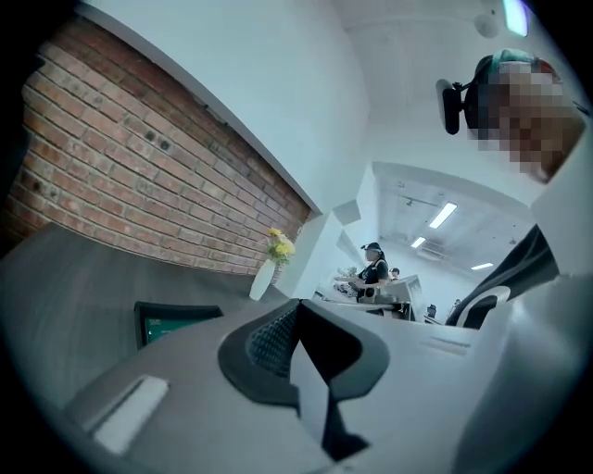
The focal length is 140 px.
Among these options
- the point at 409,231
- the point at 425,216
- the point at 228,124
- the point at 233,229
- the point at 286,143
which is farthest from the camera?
the point at 409,231

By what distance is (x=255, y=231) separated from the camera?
0.83 metres

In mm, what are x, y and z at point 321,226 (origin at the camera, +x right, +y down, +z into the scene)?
(183, -67, 1099)

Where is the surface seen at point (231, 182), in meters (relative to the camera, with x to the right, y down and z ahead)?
(-0.323, -0.252, 0.615)

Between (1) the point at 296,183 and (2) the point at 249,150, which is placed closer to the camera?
(2) the point at 249,150

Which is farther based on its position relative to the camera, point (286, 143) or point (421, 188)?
point (421, 188)

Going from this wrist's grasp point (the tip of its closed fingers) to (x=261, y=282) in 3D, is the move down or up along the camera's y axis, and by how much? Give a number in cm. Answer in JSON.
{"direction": "down", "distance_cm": 17.3}

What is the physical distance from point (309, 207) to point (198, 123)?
3.118ft

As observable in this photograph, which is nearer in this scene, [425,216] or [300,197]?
[300,197]

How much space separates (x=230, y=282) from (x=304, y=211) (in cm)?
76.5

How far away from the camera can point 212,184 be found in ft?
1.80

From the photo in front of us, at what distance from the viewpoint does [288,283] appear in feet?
3.54

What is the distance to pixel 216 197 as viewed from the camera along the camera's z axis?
58.5 centimetres

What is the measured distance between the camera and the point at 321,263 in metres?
1.24

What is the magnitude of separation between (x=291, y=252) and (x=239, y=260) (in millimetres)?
352

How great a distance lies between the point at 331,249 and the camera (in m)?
1.33

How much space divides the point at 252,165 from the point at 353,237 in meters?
1.70

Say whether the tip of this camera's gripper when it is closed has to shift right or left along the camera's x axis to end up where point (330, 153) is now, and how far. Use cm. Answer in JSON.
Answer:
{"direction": "right", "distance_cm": 22.8}

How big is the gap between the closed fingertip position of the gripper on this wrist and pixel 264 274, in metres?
0.56

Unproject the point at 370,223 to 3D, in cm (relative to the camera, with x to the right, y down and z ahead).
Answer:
(151.7, -23.4, 274.1)

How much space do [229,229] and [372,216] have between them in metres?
2.92

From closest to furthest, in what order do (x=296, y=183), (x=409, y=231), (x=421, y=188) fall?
1. (x=296, y=183)
2. (x=421, y=188)
3. (x=409, y=231)

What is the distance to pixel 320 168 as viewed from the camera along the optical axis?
2.915 ft

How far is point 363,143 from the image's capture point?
1.24 m

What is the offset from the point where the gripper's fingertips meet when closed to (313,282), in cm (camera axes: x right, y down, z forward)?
(13.8, 39.7, 114.6)

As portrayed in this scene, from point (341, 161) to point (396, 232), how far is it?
4732 mm

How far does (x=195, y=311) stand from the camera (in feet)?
0.84
